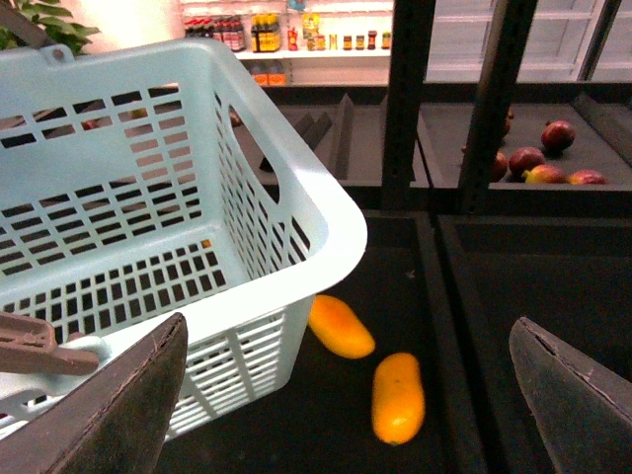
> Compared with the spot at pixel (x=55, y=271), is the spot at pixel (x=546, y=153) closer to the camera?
no
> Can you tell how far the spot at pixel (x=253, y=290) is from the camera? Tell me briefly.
The estimated depth of the spot at pixel (x=253, y=290) from the camera is 16.0 cm.
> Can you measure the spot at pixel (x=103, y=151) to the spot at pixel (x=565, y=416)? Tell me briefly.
Between the spot at pixel (x=103, y=151) and the spot at pixel (x=565, y=416), the distance is 37.4 cm.
